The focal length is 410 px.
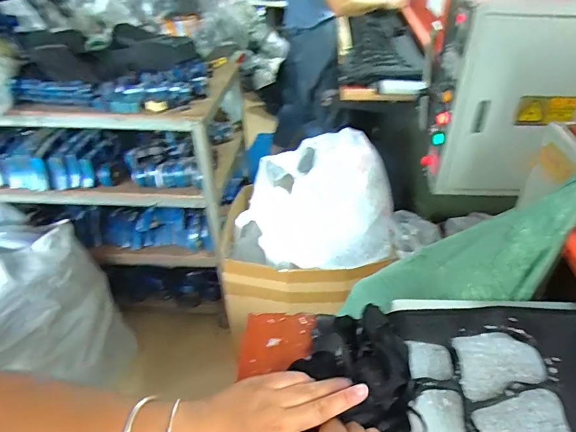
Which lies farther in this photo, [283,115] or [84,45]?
[283,115]

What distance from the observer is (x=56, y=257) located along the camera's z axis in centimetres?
144.1

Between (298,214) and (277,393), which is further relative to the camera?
(298,214)

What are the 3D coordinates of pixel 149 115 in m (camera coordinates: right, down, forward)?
(-0.401, -0.294, 1.283)

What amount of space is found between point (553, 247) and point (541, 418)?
25.6 cm

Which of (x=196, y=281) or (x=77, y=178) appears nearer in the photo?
(x=77, y=178)

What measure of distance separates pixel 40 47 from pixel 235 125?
742mm

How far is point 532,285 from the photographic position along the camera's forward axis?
1.998 feet

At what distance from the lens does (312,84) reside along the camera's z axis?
6.101ft

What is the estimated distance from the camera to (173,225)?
1.645 meters

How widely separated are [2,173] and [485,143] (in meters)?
1.441

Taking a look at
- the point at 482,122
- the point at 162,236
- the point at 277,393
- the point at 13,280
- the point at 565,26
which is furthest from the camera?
the point at 162,236

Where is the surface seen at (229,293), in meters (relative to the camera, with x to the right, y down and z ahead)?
(-0.206, 0.286, 1.502)

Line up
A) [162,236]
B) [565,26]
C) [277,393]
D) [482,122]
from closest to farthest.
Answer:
[277,393]
[565,26]
[482,122]
[162,236]

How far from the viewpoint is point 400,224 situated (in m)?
1.404

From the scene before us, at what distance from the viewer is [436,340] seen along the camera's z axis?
55.5 cm

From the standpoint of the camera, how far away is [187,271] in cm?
175.1

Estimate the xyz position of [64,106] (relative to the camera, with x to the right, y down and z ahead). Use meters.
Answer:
(-0.624, -0.305, 1.255)

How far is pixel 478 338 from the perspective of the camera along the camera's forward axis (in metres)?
0.549

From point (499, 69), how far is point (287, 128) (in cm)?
133.9

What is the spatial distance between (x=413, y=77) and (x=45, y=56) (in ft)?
3.727

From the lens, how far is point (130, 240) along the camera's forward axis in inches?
65.56

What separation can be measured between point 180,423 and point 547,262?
56.6 cm
